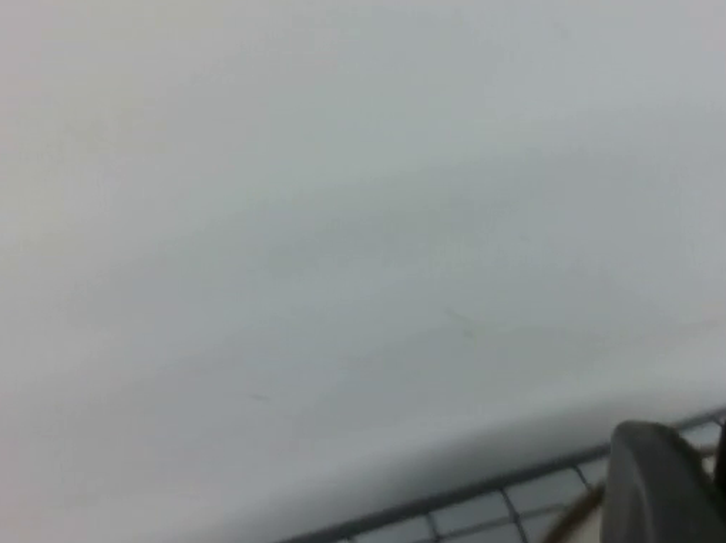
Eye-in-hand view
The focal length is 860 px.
Query: distance from camera to pixel (433, 209) in cm? No need to be exact. Just the number.
Result: 37
Query: Along the camera's depth axis, how much farther is pixel (615, 259) than pixel (177, 101) in cm? No need to be exact. Just the number.
Result: 14
Query: Tell which is farther away: pixel (602, 238) or pixel (266, 0).
Result: pixel (602, 238)
Query: Which of these two is further from the camera: pixel (397, 23), pixel (283, 275)?
Result: pixel (283, 275)
Query: how far apart pixel (602, 238) and pixel (266, 0)
Report lengths in cm. No need to be exact. Just the number.
Result: 22
Query: If I drew a straight line from pixel (397, 23) to pixel (433, 209), how long would it be in cm? No need to be exact. Just the number.
Result: 9
Query: Could you work out the distance between pixel (177, 101) and pixel (615, 259) in cm? No need to be exact. Just the number.
Result: 25
